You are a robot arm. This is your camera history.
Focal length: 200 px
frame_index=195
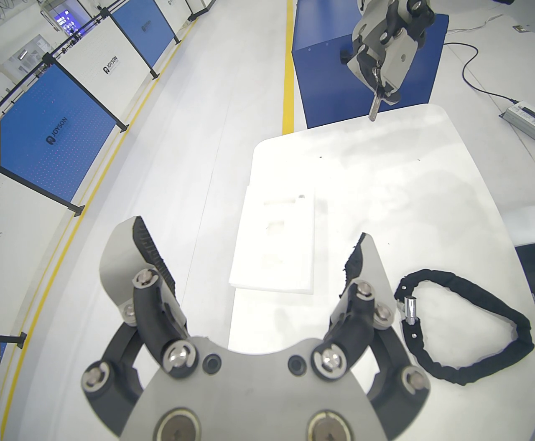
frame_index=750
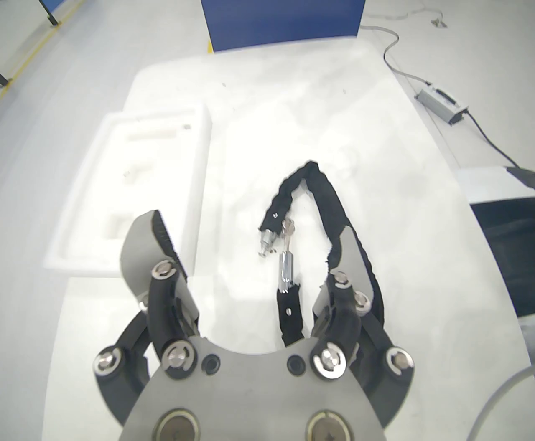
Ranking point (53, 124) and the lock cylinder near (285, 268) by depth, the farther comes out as point (53, 124).
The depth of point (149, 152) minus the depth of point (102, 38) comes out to -1.70 metres.
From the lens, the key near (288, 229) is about 0.28 metres away.
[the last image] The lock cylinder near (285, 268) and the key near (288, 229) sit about 0.05 metres from each other.
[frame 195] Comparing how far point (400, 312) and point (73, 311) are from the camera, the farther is point (73, 311).
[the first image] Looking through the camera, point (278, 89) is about 1.99 metres away.
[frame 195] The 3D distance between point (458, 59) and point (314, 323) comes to 2.28 metres.
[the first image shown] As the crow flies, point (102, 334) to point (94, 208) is 1.57 metres.
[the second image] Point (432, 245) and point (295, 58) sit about 0.48 metres from each other.
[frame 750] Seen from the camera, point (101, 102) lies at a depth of 1.50 metres.
